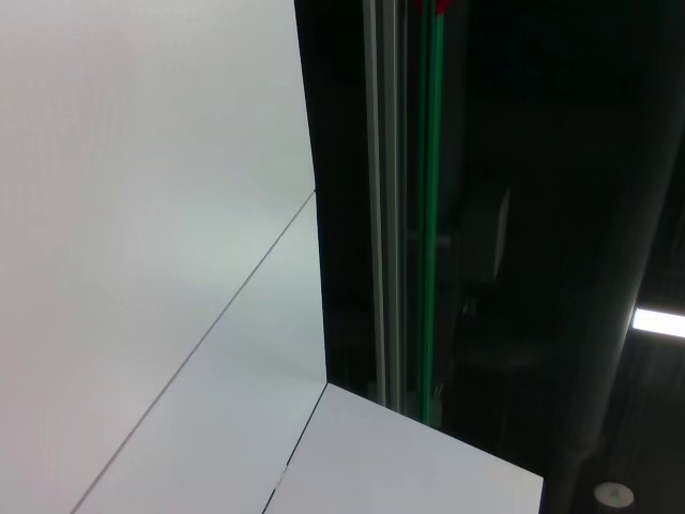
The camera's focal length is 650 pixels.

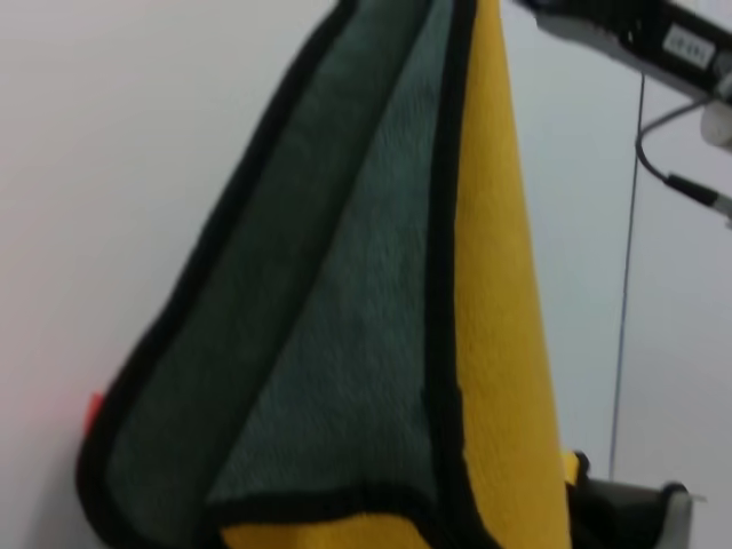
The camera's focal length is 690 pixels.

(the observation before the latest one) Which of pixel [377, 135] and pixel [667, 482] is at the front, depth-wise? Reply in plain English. Between pixel [377, 135] and pixel [667, 482], the one more in the foreground is pixel [377, 135].
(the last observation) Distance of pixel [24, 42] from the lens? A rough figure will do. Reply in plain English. Looking through the camera, pixel [24, 42] is about 42 cm away.
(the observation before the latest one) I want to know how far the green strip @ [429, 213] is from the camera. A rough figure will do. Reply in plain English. The camera sees the green strip @ [429, 213] at a depth of 254 cm.
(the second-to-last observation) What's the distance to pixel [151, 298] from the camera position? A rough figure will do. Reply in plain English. The z-distance from the camera to pixel [151, 298] is 56 cm.
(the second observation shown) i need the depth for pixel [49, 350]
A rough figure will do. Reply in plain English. The depth of pixel [49, 350] is 43 cm.
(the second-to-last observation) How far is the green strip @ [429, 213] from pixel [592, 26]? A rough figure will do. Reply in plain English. The real-world distance between the green strip @ [429, 213] and pixel [592, 26] is approximately 85 cm.
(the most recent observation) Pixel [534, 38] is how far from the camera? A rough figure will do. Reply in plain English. Pixel [534, 38] sits 78 cm from the camera.
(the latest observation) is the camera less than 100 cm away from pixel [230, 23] Yes
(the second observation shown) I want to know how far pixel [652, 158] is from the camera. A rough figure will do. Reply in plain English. The distance between the lens and pixel [652, 158] is 93 cm.
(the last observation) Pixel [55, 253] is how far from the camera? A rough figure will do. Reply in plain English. Pixel [55, 253] is at a depth of 43 cm.
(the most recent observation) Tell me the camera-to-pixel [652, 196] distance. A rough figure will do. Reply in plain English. Along the camera's viewing axis, pixel [652, 196] is 92 cm out.
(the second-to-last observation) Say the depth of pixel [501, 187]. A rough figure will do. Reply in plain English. The camera is separated from pixel [501, 187] by 249 cm.
